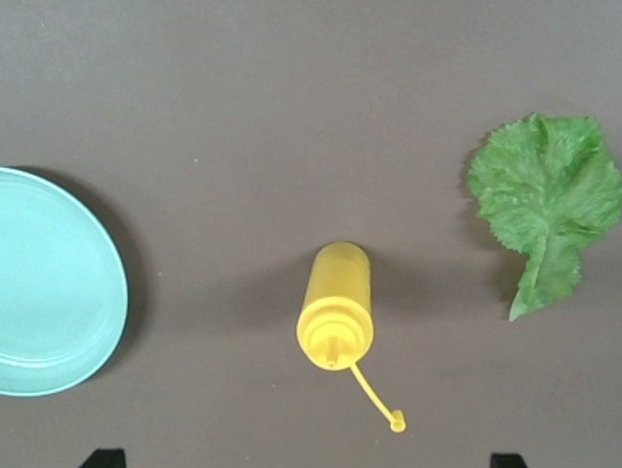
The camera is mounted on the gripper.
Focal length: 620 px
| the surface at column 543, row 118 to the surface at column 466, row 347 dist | 0.200 m. |
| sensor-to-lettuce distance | 0.471 m. |
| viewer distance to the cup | Cup not visible. |
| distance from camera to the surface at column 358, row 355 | 0.368 m. |
